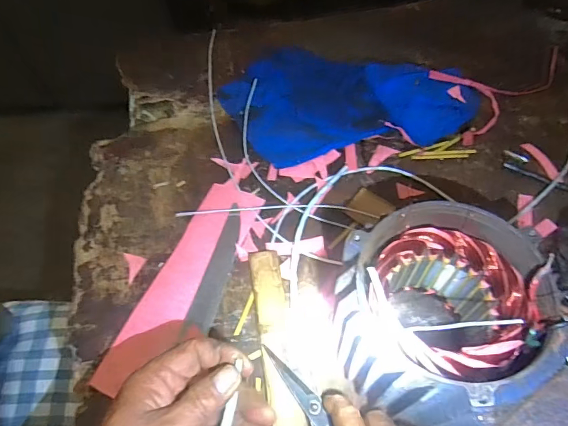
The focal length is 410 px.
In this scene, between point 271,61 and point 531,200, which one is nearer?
point 531,200

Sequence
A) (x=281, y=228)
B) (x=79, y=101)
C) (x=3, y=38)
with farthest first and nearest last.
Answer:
(x=79, y=101) → (x=3, y=38) → (x=281, y=228)

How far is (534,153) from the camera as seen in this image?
0.541 meters

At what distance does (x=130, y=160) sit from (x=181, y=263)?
0.182 m

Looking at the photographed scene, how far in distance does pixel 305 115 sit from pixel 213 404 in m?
0.418

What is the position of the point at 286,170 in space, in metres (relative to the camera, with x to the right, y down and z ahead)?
(0.003, -0.057, 0.554)

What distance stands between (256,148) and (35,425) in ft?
1.606

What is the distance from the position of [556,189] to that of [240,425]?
457 millimetres

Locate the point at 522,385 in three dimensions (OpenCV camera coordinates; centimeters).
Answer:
(15.2, 11.0, 26.3)

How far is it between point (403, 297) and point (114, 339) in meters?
0.315

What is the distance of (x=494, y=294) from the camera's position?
13.14 inches

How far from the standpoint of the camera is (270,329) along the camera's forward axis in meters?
0.429

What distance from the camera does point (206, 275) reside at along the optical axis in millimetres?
474

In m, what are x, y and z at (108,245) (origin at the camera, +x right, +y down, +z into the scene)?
(-0.213, 0.039, 0.501)

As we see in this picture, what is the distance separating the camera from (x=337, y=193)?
542 millimetres

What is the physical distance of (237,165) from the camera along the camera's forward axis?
55.2 centimetres

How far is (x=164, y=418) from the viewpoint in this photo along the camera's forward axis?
26.4 cm

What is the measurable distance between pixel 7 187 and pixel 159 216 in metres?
1.060

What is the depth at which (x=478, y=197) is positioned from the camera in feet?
1.703

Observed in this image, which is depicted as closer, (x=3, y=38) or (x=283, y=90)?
(x=283, y=90)

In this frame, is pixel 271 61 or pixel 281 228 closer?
pixel 281 228

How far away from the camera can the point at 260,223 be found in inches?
20.02

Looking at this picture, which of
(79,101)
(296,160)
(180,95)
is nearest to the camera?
(296,160)
